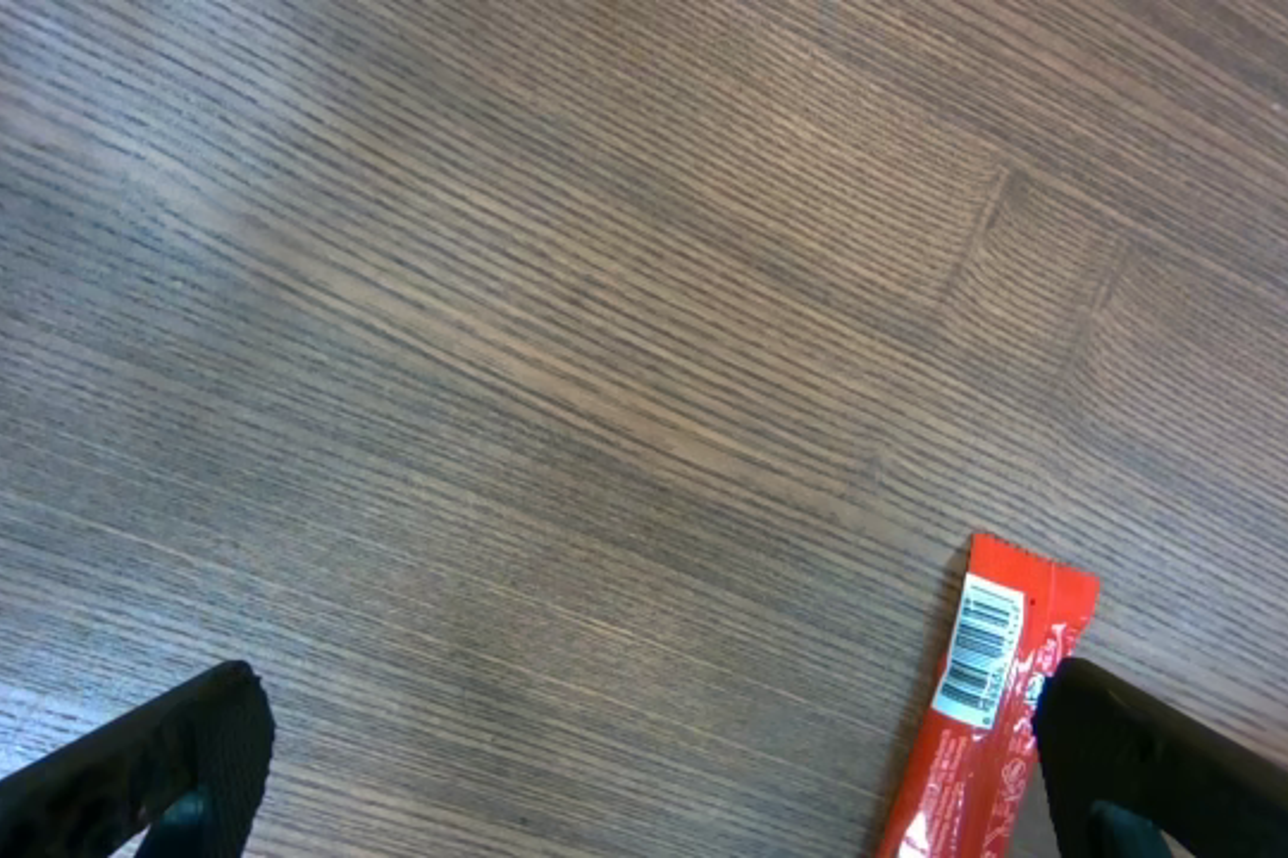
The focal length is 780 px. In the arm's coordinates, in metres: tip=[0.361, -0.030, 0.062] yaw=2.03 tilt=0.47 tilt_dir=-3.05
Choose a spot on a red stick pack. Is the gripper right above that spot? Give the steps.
Red stick pack: at (1029, 597)
Going straight down, the gripper lands at: (595, 578)
Offset right in the picture ≈ 0.102 m
Offset up in the picture ≈ -0.007 m
Picture right, in the arm's axes = (cos(yaw), sin(yaw)) = (cos(2.03), sin(2.03)) = (-0.443, 0.896)
Picture up, in the arm's axes = (-sin(yaw), cos(yaw)) = (-0.896, -0.443)
Move = offset right × picture right + offset up × picture up = 0.102 × (-0.443, 0.896) + (-0.007) × (-0.896, -0.443) = (-0.039, 0.094) m
New position = tip + move = (0.361, -0.030) + (-0.039, 0.094) = (0.322, 0.064) m
Distance to move = √((-0.039)² + 0.094²) = 0.102 m
Lined up (within 0.02 m)? 0.102 ≥ 0.02, so no
